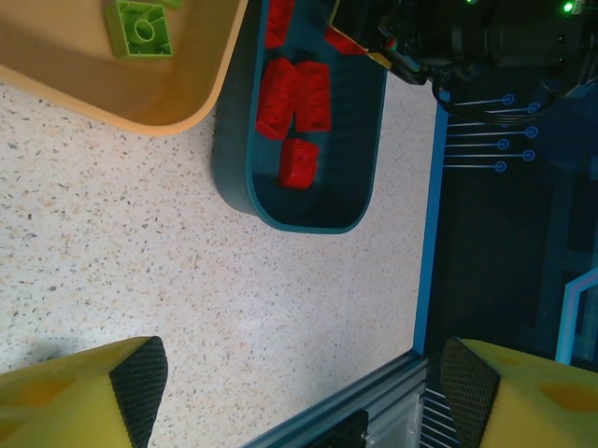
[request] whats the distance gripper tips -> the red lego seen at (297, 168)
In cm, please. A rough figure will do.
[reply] 27
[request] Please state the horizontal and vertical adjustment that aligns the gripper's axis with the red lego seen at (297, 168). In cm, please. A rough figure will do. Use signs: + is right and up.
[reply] (-1, -4)
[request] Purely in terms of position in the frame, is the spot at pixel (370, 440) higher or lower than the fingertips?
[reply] lower
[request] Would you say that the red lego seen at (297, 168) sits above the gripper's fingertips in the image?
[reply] yes
